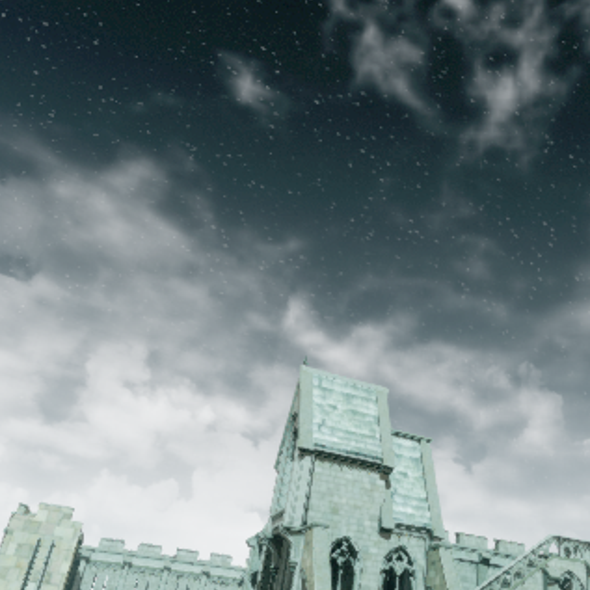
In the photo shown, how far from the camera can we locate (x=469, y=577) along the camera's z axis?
1304 inches

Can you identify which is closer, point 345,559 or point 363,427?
point 345,559

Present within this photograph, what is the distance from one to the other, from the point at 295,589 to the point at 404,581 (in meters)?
7.55

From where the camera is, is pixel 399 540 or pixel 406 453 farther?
pixel 406 453

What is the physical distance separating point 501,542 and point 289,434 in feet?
58.7

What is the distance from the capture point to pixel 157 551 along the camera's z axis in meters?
63.4

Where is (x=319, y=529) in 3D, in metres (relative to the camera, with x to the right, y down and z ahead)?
(1.27, 11.54, 27.94)

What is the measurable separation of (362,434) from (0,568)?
30.4m

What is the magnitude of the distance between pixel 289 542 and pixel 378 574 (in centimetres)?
502

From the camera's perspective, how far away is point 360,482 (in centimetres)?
3106

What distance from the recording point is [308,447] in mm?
30522

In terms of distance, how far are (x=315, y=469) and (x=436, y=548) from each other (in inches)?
302

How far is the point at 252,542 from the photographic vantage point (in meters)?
38.0

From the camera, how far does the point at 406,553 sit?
29856 millimetres

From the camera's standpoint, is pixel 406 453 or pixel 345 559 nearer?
pixel 345 559

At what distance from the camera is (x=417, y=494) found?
106 ft

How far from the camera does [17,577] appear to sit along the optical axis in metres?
45.6

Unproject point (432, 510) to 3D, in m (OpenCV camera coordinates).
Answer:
(7.78, 12.28, 31.33)

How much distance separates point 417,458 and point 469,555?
6.93m

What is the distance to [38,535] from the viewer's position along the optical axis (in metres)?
47.2

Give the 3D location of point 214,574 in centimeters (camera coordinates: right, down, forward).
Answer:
(-783, 2892, 6018)
